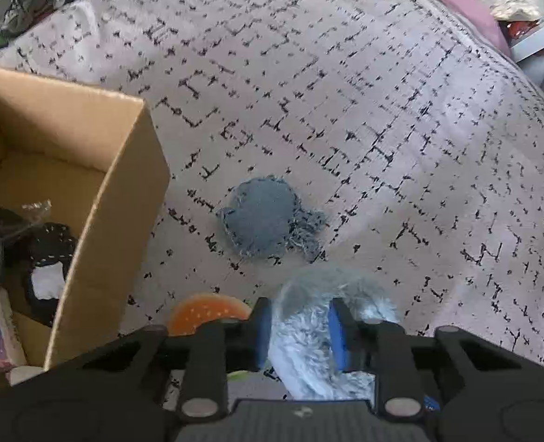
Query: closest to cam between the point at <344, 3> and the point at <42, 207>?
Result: The point at <42, 207>.
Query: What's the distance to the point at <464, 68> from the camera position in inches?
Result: 15.1 inches.
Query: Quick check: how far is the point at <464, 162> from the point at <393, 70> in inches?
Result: 5.0 inches.
